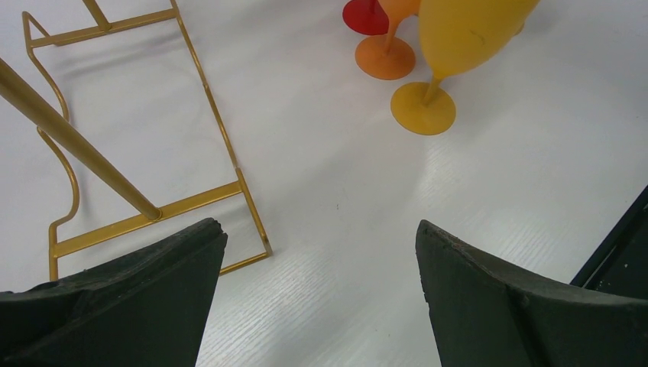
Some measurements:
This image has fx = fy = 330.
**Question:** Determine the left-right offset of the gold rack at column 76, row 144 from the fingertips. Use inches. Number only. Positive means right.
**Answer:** -4.8

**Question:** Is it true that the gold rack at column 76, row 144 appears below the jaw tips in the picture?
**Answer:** no

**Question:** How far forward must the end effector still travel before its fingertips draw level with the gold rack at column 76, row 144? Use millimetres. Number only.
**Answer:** 38

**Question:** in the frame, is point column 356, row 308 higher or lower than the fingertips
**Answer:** lower

